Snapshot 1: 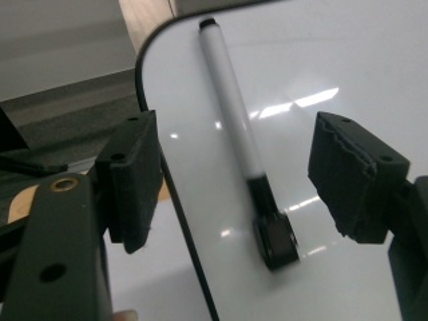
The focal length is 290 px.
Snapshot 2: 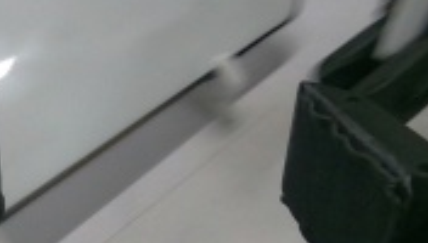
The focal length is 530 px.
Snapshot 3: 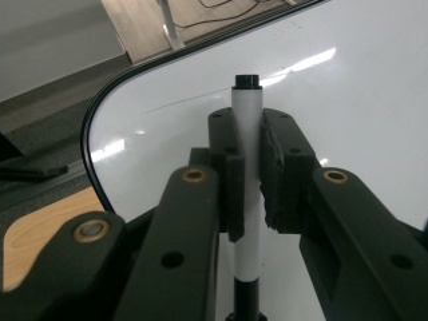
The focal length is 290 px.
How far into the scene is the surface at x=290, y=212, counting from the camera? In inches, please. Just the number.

3.4

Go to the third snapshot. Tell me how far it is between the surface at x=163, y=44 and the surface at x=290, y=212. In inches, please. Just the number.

63.9

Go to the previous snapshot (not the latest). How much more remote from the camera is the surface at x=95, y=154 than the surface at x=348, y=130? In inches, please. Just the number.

5.2

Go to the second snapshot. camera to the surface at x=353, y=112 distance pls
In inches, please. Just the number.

4.1

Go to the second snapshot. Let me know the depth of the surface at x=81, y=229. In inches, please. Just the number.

9.1

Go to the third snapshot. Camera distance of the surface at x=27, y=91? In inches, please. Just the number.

55.9

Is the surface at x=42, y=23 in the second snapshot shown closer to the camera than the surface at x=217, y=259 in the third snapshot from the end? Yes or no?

No

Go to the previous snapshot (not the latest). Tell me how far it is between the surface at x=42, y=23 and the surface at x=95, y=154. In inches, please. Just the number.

2.5

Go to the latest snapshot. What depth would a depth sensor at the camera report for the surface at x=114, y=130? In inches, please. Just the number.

4.6

